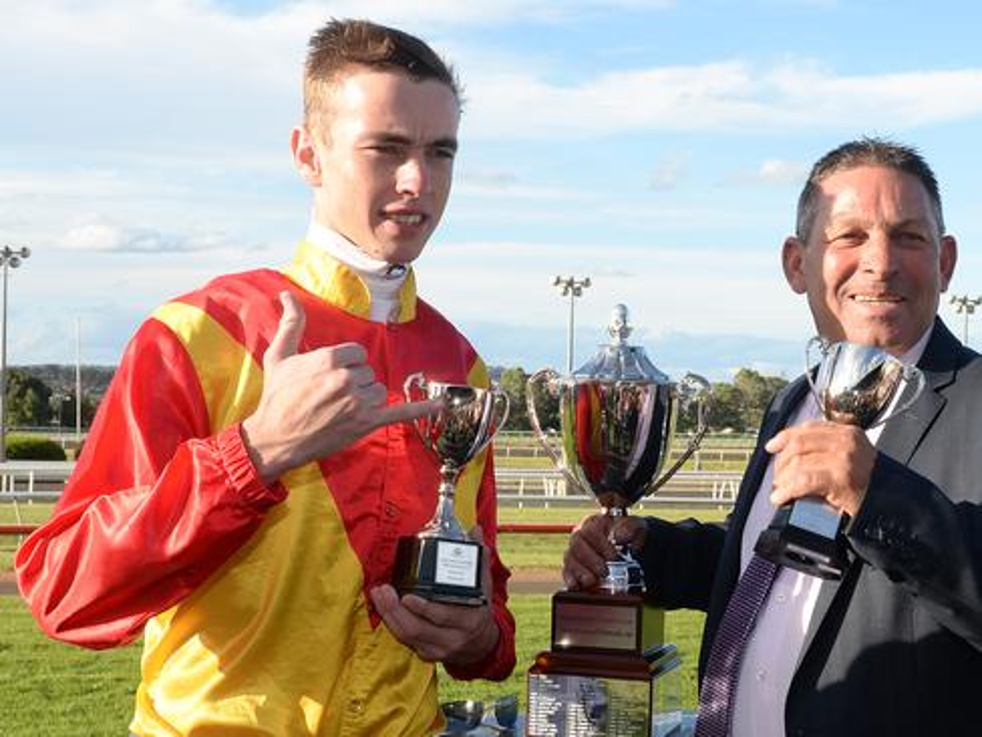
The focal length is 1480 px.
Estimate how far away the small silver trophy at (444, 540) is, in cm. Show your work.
Endpoints: (459, 384), (433, 601)
Physical size ~ 37.6 cm
Size in pixels = sqrt((459 - 433)**2 + (601 - 384)**2) = 219 px
Depth = focal length * physical size / size in pixels = 1480 * 37.6 / 219 = 254.1 cm
